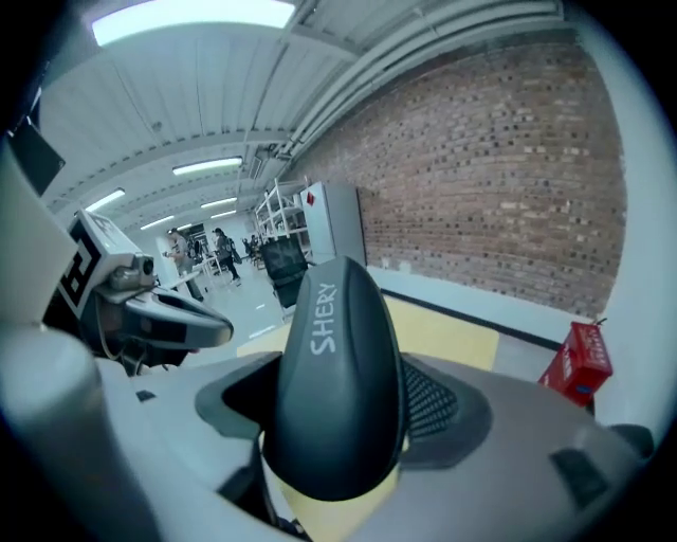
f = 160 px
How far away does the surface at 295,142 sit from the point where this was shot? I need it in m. 2.07
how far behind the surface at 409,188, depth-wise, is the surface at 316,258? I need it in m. 0.77
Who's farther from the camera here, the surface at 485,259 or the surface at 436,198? surface at 436,198
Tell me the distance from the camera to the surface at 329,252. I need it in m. 1.92
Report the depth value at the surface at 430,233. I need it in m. 1.44
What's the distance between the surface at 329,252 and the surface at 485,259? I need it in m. 1.61
